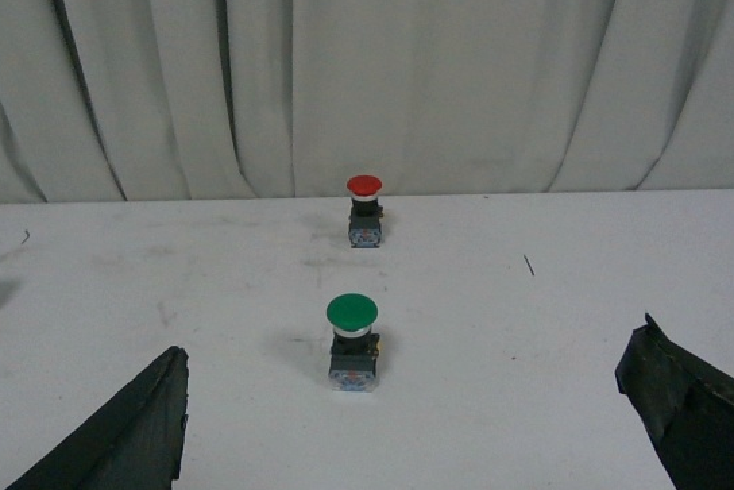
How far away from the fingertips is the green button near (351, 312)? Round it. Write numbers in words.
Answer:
thirty centimetres
